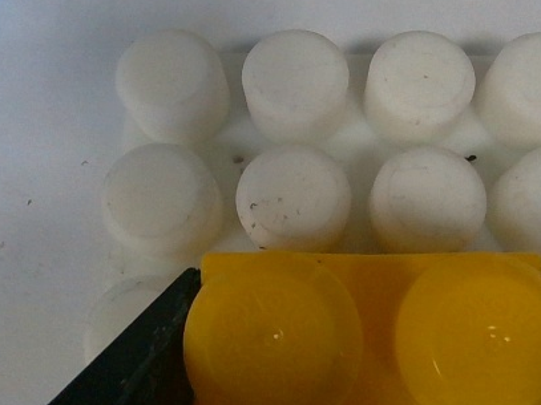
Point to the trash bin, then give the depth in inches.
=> no trash bin in this image
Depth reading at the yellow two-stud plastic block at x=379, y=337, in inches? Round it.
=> 4 in
